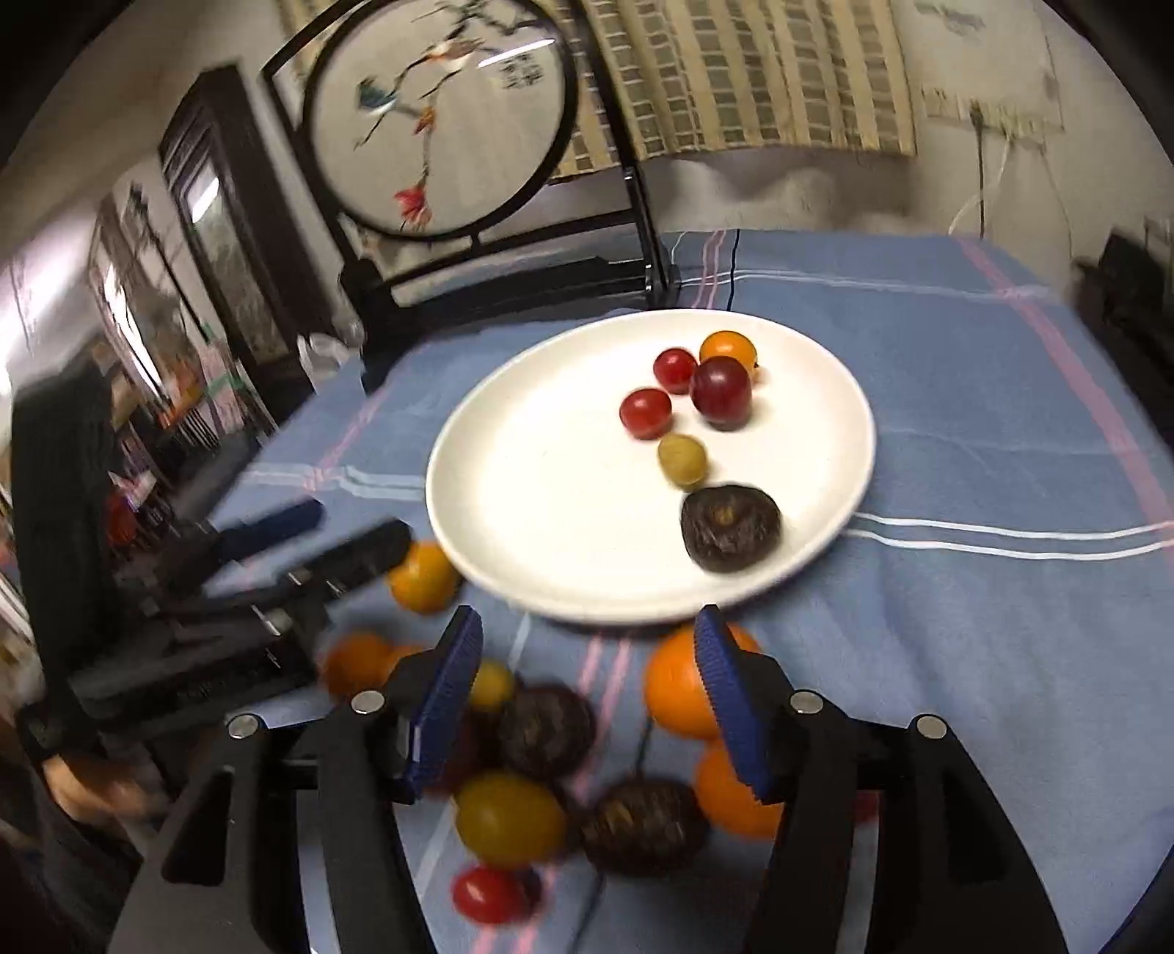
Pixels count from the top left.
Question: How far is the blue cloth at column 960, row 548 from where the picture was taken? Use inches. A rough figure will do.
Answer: I'd estimate 6 in.

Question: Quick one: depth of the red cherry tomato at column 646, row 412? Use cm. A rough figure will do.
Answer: The camera is 25 cm from the red cherry tomato at column 646, row 412.

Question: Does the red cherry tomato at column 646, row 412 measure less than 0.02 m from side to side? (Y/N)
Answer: N

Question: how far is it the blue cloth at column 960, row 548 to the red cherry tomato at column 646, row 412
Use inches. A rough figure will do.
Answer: About 7 in apart.

